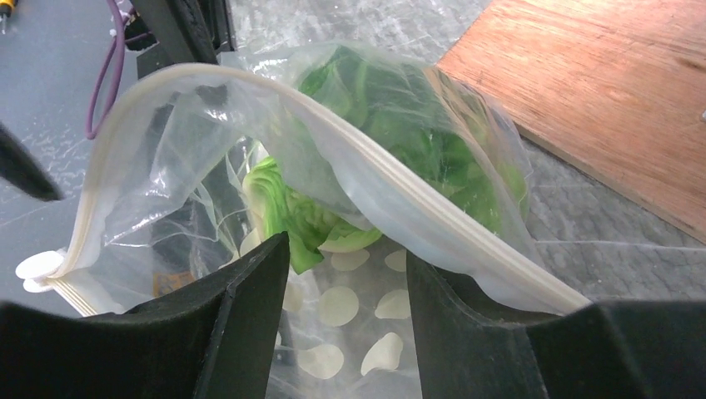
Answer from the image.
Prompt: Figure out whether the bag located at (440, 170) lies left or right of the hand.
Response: Right.

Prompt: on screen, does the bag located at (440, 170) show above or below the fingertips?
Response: Above.

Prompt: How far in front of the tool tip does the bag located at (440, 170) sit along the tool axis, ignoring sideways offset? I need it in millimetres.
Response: Approx. 34 mm.

